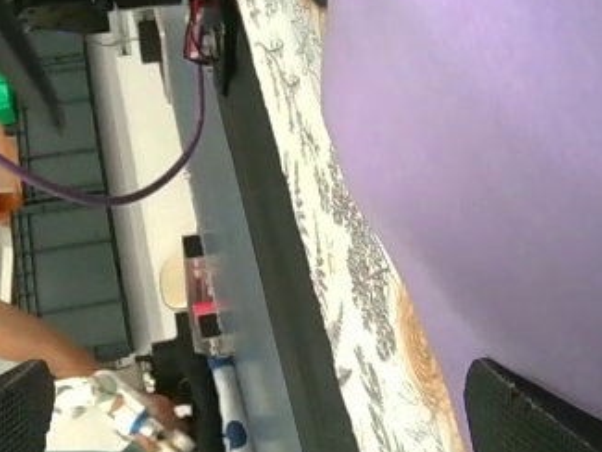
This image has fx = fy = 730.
Give me the range from the camera to the spot at pixel (213, 37).

47.1 cm

What's the depth to the spot at pixel (160, 315)?

243.1 cm

Tell which is farther away: the spot at pixel (82, 289) or the spot at pixel (54, 4).

The spot at pixel (82, 289)

